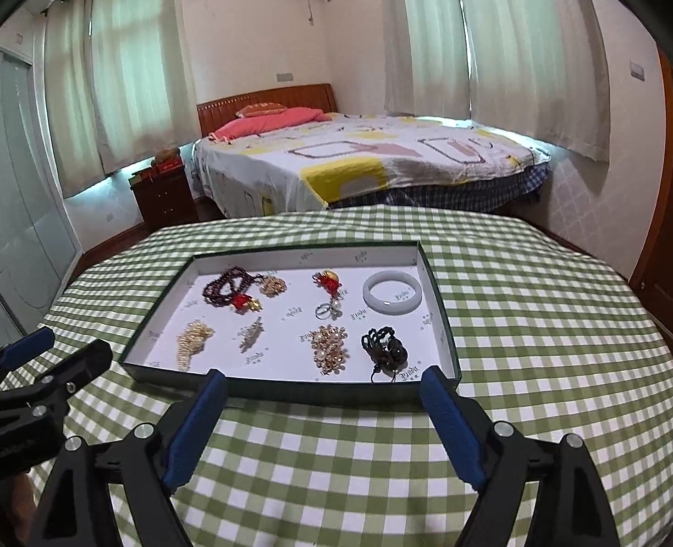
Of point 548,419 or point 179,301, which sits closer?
point 548,419

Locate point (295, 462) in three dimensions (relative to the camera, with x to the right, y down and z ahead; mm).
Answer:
(-29, 140, 173)

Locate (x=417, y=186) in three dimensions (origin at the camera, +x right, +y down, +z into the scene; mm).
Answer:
(225, -244, 736)

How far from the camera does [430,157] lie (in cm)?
79.6

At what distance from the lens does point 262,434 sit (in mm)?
194

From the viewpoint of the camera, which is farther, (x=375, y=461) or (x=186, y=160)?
(x=186, y=160)

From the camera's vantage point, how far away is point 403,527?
0.124 metres

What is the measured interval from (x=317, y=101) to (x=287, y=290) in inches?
108.90

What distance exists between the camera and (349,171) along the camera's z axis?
61.9 cm

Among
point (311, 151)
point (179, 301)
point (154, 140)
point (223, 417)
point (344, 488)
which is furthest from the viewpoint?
point (154, 140)

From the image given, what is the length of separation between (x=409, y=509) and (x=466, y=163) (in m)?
0.982

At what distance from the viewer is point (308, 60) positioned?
2.255m

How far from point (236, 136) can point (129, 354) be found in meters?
1.967

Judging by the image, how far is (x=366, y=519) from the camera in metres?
0.133

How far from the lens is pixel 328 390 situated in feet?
0.654

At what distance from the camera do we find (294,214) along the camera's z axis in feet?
1.873

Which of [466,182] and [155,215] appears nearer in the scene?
[466,182]

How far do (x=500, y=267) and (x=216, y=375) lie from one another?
1.261ft

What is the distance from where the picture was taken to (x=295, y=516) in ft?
0.449

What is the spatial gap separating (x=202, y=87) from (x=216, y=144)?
82.7cm

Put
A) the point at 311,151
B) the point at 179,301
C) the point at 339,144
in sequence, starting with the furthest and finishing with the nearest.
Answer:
1. the point at 339,144
2. the point at 311,151
3. the point at 179,301

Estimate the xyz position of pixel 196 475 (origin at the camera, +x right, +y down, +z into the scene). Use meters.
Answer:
(-0.110, 0.158, 0.159)

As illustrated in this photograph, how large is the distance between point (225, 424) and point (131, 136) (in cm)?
249.1
